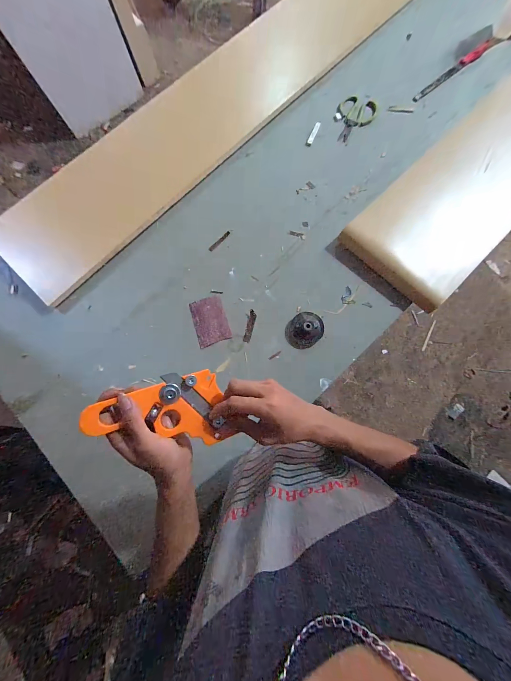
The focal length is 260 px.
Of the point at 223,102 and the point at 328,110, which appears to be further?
the point at 223,102

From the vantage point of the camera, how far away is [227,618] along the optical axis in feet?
0.68

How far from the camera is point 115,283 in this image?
27.48 inches

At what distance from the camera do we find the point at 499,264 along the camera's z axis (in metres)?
1.53

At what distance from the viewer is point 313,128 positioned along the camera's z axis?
778 millimetres

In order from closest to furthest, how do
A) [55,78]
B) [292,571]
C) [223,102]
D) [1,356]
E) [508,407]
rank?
[292,571]
[1,356]
[223,102]
[508,407]
[55,78]

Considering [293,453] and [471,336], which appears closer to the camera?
[293,453]

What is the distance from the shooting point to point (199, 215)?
71.8 cm

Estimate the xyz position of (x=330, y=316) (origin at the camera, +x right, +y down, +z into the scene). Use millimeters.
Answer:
(195, -62, 667)

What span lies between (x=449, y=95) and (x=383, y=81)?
0.652 ft

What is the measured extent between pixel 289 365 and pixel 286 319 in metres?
0.12

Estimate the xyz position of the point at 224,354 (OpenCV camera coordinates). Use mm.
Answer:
(-80, 36, 653)

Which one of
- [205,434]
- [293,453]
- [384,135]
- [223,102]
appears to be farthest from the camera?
[223,102]

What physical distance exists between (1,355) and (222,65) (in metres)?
1.09

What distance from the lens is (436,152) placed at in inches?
29.25

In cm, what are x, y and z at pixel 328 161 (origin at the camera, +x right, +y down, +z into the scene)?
(21.8, -53.5, 76.6)

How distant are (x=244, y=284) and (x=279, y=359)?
224 mm

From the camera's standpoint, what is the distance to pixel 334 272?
682 millimetres

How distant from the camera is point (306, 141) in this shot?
76.9 cm

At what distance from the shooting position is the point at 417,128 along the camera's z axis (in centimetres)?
75.4

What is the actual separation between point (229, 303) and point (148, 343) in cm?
23.4

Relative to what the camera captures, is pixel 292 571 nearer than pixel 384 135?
Yes

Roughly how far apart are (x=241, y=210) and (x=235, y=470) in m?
0.65
